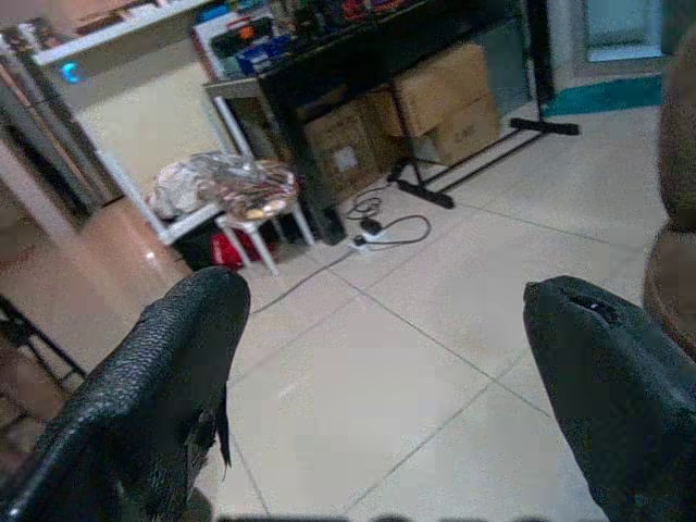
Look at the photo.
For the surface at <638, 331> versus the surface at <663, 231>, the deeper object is the surface at <663, 231>.
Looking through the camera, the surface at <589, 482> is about 7.9cm away.
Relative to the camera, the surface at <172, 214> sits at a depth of 181.3cm.
